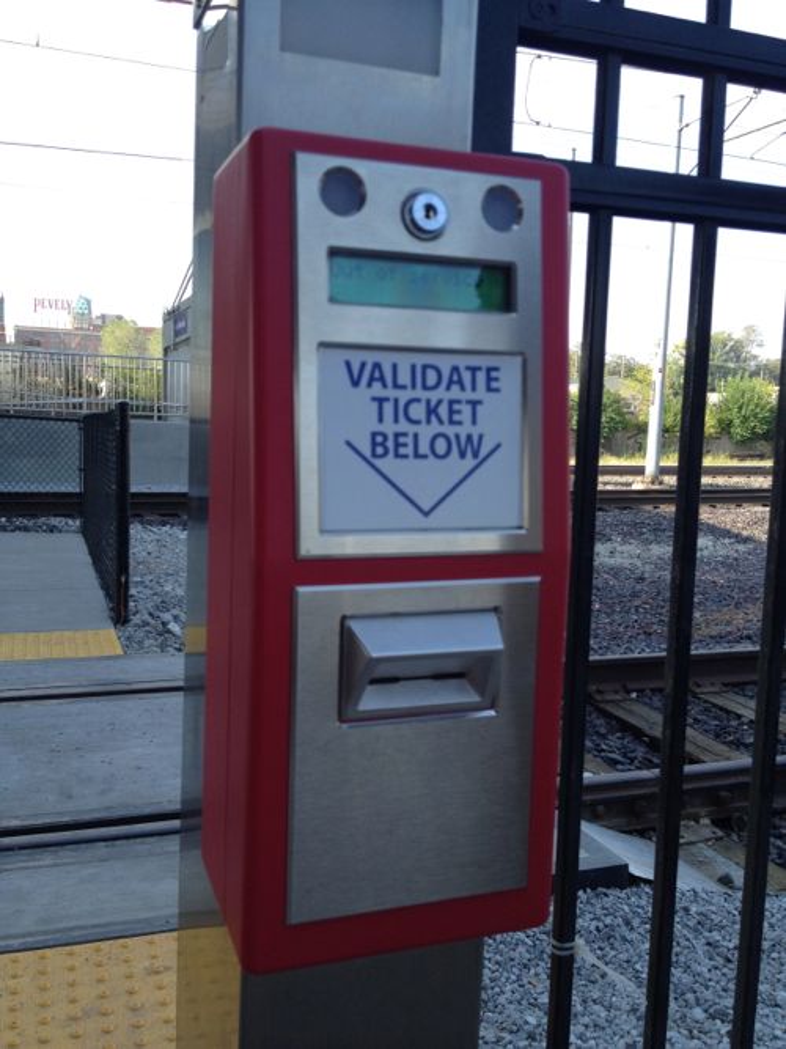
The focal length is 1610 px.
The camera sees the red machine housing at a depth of 87.6 cm.
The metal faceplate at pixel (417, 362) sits 89.3 cm from the camera.
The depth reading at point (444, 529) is 89.5 cm.
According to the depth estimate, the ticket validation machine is 88.7 cm from the camera.
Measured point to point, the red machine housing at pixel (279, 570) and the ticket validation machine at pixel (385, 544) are 6.1 cm apart.
